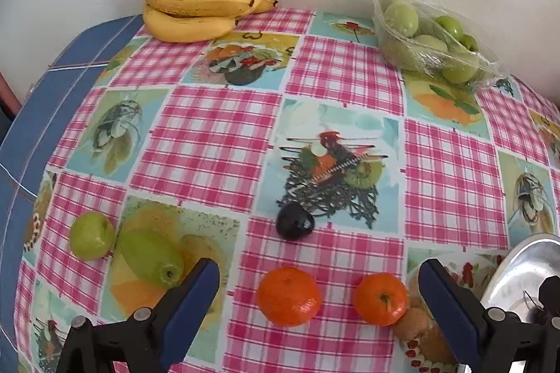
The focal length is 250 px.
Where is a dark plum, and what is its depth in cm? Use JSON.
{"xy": [295, 223], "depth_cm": 17.4}
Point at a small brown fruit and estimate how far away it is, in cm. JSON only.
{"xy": [414, 322], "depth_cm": 14.9}
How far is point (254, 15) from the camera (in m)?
0.309
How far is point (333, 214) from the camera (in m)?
0.198
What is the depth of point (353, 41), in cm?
29.8
